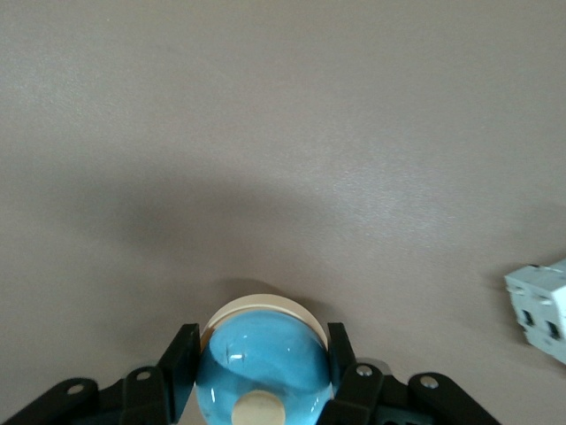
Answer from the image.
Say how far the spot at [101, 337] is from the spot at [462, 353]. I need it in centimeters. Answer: 20.1
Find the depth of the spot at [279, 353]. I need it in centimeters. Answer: 12.7
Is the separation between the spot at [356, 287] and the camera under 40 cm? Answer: Yes
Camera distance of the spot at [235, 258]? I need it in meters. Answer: 0.186
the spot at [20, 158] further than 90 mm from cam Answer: Yes
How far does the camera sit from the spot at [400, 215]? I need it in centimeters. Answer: 18.6
